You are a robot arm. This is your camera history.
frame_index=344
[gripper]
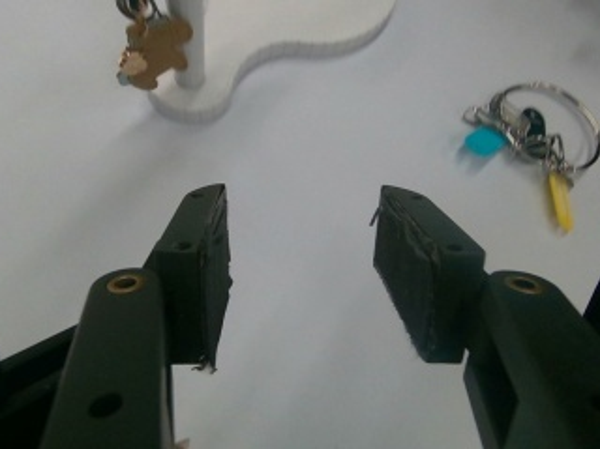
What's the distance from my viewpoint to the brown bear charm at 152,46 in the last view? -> The estimated depth of the brown bear charm at 152,46 in the last view from the camera is 21.3 centimetres.
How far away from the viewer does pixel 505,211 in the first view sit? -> Pixel 505,211 in the first view is at a depth of 30.7 centimetres.
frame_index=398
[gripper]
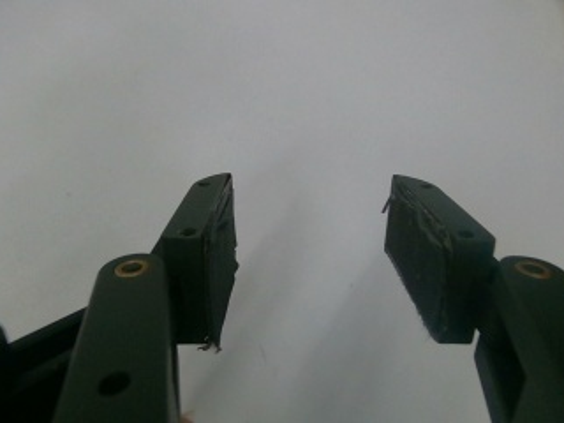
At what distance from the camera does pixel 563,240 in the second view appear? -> The distance between the lens and pixel 563,240 in the second view is 17.1 centimetres.
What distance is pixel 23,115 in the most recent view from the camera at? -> Pixel 23,115 in the most recent view appears at a camera distance of 15.7 centimetres.
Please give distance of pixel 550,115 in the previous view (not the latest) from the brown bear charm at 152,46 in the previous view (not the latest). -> From pixel 550,115 in the previous view (not the latest) to the brown bear charm at 152,46 in the previous view (not the latest) it is 31.3 centimetres.
